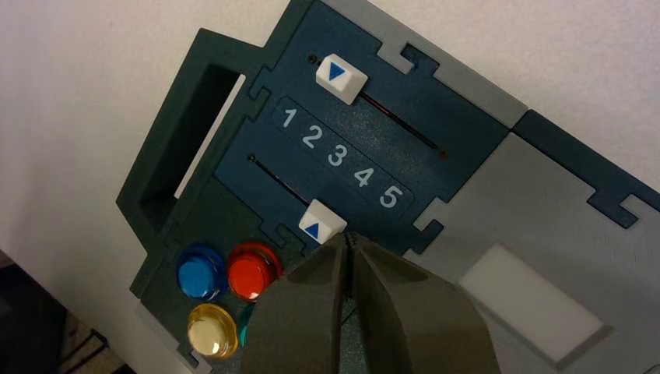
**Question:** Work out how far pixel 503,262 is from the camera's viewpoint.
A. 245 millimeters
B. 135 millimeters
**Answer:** B. 135 millimeters

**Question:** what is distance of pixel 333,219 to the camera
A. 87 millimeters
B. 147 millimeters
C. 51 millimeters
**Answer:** B. 147 millimeters

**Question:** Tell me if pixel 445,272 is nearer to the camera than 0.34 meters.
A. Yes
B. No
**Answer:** A. Yes

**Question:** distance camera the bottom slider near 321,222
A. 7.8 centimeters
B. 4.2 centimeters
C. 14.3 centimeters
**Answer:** C. 14.3 centimeters

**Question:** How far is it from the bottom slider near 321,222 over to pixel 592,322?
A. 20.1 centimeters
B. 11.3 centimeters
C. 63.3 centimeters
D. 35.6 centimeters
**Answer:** B. 11.3 centimeters

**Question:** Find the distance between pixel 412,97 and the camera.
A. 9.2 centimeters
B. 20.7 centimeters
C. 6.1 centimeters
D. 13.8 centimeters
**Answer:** D. 13.8 centimeters

